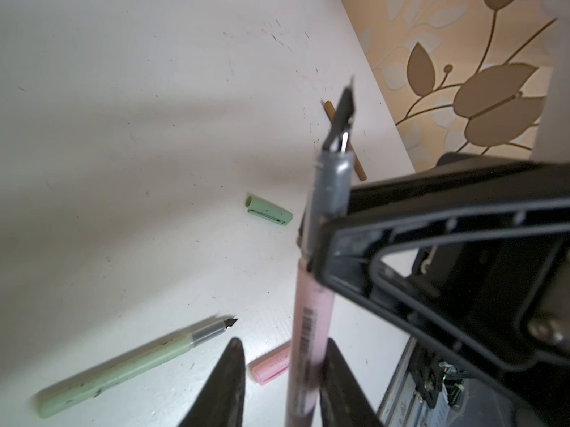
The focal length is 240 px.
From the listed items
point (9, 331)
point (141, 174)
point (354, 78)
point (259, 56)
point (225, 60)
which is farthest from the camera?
point (354, 78)

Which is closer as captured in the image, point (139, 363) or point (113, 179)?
point (139, 363)

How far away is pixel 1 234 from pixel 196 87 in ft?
0.63

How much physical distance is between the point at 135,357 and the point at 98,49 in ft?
0.76

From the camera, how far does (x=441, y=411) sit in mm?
379

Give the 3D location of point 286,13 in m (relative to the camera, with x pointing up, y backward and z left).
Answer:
(0.319, -0.412, -0.003)

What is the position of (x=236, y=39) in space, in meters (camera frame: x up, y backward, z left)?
(0.212, -0.314, 0.063)

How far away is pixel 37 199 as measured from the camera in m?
0.15

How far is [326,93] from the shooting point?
1.388 ft

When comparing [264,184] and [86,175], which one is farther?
[264,184]

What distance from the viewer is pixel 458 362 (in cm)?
6.8

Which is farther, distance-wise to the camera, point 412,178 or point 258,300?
point 258,300

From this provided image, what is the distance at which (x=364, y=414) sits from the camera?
0.06 m

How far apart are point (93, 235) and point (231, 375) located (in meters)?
0.16

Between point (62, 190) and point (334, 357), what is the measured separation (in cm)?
19.7

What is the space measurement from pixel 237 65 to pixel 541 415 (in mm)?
350

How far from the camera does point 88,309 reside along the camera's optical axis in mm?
156

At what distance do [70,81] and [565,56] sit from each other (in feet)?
0.93

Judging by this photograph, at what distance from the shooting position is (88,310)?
15.6 cm

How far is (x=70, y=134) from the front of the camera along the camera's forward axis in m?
0.17

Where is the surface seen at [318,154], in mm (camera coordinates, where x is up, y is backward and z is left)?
(13, -58, -8)

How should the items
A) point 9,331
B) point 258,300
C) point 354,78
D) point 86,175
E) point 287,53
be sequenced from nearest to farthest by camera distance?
point 9,331 → point 86,175 → point 258,300 → point 287,53 → point 354,78

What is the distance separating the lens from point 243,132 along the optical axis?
28.1 centimetres
